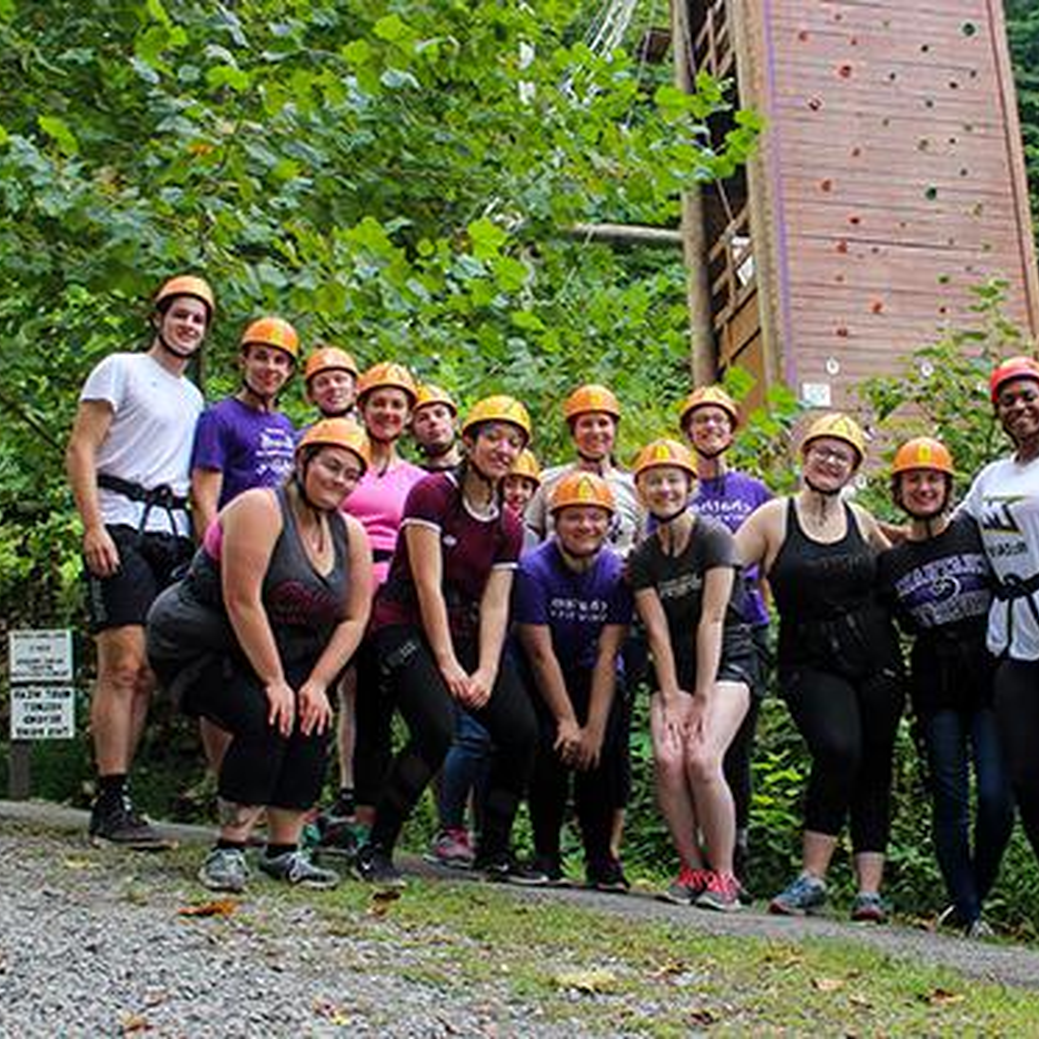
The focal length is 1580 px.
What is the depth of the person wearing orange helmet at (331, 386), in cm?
641.8
